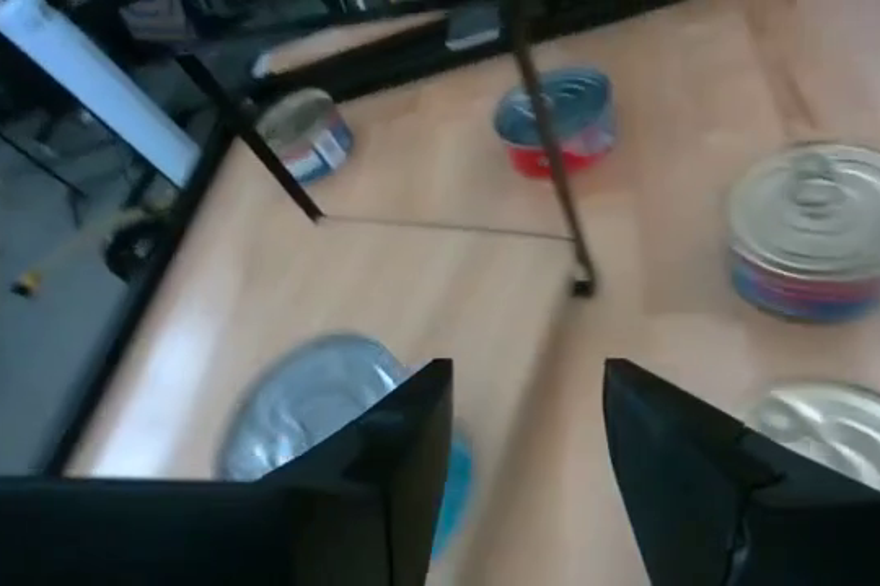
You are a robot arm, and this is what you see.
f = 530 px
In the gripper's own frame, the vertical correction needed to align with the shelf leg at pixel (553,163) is 3.1 centimeters up.
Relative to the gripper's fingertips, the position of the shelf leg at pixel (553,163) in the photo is higher.
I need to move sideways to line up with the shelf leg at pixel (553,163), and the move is 2.4 centimeters to the right.
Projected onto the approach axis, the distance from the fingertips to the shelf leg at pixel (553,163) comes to 14.5 centimeters.
